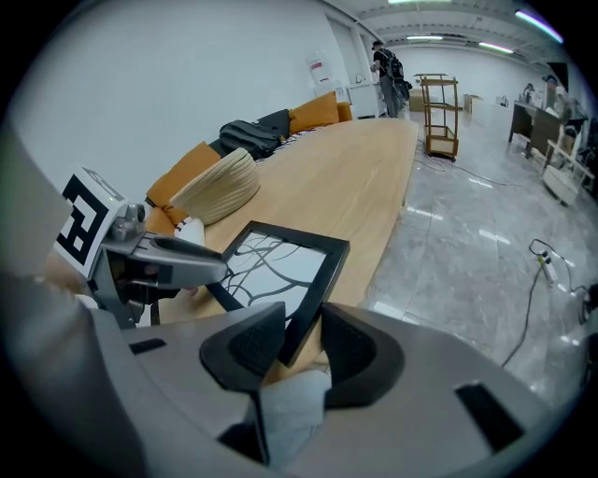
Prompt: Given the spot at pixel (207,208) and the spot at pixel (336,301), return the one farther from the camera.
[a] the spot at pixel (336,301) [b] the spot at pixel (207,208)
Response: [b]

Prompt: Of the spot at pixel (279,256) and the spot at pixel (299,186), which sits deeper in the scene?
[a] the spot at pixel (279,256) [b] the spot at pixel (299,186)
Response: [b]

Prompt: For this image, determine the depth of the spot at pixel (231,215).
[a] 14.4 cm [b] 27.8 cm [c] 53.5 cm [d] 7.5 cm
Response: [b]

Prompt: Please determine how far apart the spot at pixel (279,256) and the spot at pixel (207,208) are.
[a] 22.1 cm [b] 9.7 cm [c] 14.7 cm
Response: [a]

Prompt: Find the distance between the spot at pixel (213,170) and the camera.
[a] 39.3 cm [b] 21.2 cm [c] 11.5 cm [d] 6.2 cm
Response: [b]

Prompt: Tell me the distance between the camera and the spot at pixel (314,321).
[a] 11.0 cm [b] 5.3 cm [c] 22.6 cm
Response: [a]

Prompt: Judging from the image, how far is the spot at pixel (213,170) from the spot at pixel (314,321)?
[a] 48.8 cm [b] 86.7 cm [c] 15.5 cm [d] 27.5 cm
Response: [d]

